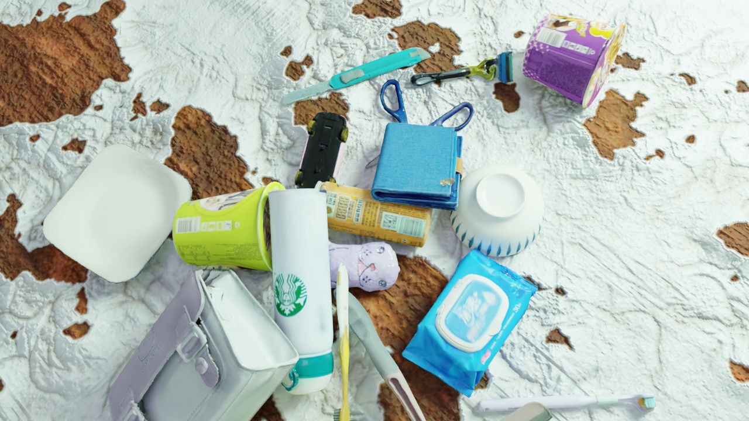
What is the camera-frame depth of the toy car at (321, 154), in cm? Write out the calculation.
Edges: (332, 112), (313, 187)
Physical size across the line of sight ≈ 10.4 cm
Size in pixels = √((332 − 313)² + (187 − 112)²) = 77 px
Focal length ≈ 540 px
Depth = focal length × physical size / size in pixels = 540 × 10.4 / 77 = 72.9 cm
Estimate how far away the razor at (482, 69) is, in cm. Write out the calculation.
Edges: (411, 77), (512, 74)
Physical size across the line of sight ≈ 14.2 cm
Size in pixels = √((512 − 411)² + (77 − 74)²) = 101 px
Depth = focal length × physical size / size in pixels = 540 × 14.2 / 101 = 75.9 cm
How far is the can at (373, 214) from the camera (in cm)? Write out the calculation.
Edges: (315, 187), (432, 211)
Physical size across the line of sight ≈ 14.8 cm
Size in pixels = √((432 − 315)² + (211 − 187)²) = 119 px
Depth = focal length × physical size / size in pixels = 540 × 14.8 / 119 = 67.2 cm
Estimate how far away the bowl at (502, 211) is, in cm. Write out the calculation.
Edges: (451, 213), (543, 213)
Physical size across the line of sight ≈ 11.3 cm
Size in pixels = 543 − 451 = 92 px
Depth = focal length × physical size / size in pixels = 540 × 11.3 / 92 = 66.3 cm
